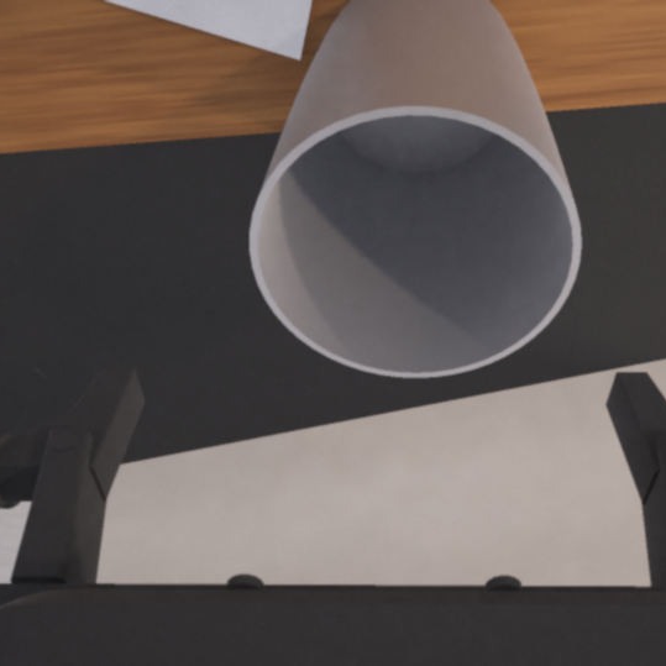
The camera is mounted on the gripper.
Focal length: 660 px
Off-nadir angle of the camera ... 43 deg
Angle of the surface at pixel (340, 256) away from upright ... 1 deg
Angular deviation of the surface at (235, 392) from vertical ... 90 deg
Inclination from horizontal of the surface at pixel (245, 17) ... 0 deg
